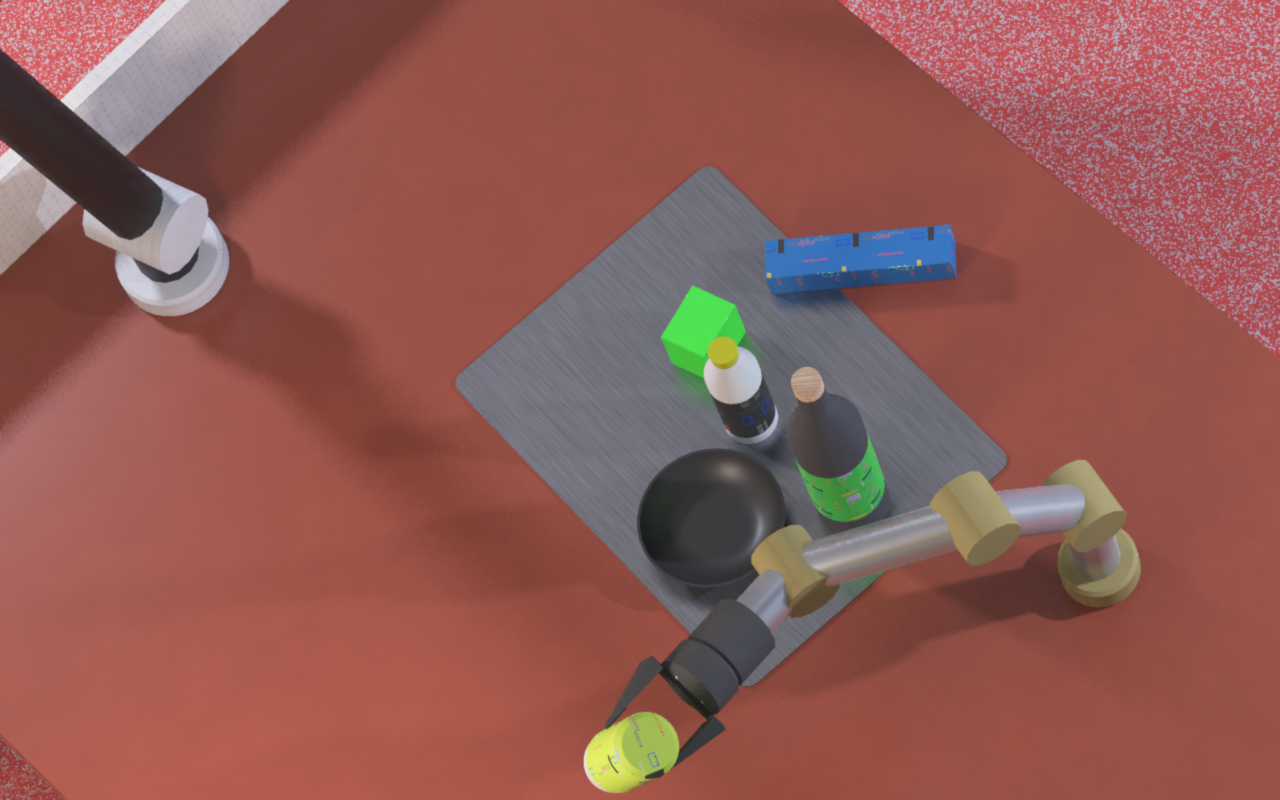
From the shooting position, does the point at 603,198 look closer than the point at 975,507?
No

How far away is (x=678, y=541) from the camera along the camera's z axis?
18.470 ft

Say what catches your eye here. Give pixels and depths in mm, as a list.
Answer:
- block (700,329): 5653 mm
- bowl (709,516): 5635 mm

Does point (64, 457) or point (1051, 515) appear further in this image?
point (64, 457)

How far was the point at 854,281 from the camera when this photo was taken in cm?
570.2

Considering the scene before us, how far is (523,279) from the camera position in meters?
5.794

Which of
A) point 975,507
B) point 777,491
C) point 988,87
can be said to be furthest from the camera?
point 988,87

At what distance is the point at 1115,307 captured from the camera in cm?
565.3

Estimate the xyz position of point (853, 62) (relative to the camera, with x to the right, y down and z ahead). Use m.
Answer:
(0.225, -0.356, 5.826)

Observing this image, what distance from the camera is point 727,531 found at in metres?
5.624

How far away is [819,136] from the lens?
579.8 centimetres

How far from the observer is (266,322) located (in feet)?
19.128

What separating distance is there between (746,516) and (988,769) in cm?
37.6

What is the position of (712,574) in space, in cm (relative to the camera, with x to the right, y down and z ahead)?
(7.4, 17.7, 560.1)

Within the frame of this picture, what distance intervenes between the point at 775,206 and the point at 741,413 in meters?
0.283

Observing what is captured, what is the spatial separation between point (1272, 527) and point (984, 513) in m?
0.415

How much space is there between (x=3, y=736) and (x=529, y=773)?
1.838 ft

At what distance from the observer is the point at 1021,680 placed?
5.505 metres
